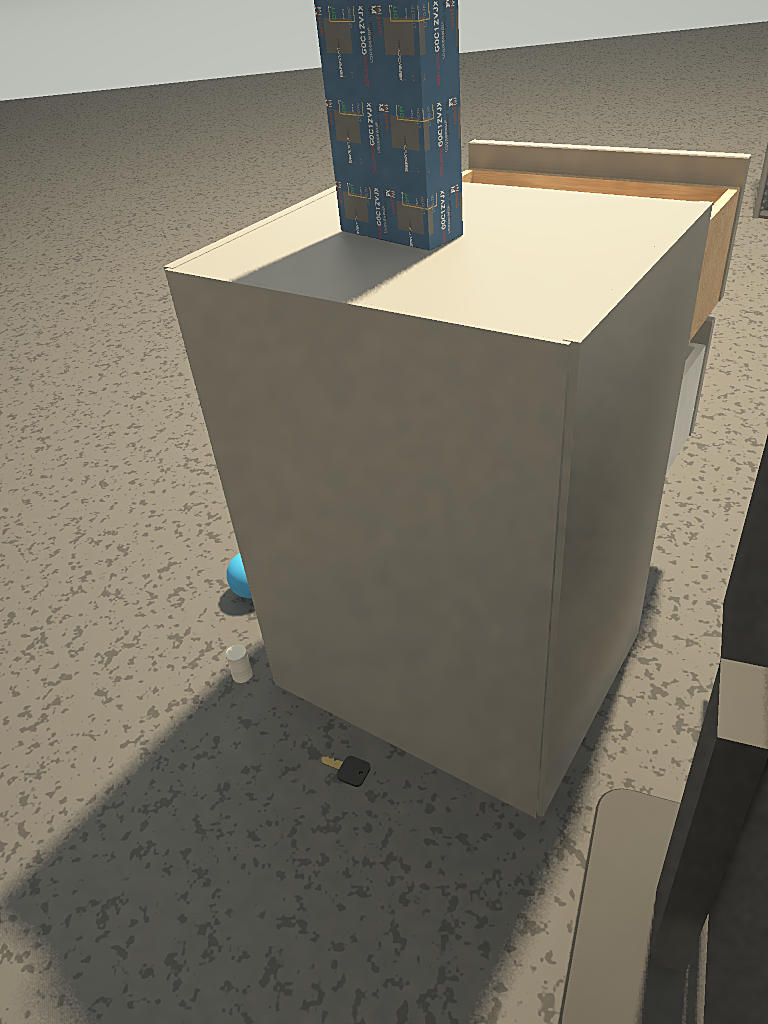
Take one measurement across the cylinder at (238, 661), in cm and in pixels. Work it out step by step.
True size ≈ 4.2 cm
Edges: (233, 645), (244, 681)
Apparent size = √((244 − 233)² + (681 − 645)²) = 38 px
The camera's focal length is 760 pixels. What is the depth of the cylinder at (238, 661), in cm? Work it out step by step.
Depth = focal length × true size ÷ apparent size = 760 × 4.2 ÷ 38 = 84.0 cm
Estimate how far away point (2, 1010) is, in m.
0.573
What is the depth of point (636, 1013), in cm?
52.8
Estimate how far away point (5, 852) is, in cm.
67.5
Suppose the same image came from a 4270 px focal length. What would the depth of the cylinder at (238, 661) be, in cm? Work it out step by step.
Depth = focal length × true size ÷ apparent size = 4270 × 4.2 ÷ 38 = 471.9 cm
